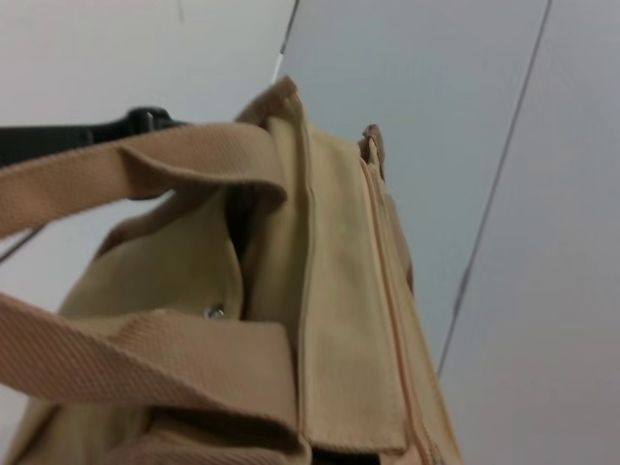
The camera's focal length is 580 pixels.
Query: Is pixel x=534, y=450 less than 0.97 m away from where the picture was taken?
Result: Yep
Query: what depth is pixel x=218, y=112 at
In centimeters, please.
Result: 85 cm
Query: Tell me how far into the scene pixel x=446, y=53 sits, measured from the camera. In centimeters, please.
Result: 73 cm
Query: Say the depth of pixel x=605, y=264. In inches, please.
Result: 22 in
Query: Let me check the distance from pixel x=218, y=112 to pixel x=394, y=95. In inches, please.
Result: 10 in
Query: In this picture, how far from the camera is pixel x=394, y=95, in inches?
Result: 30 in
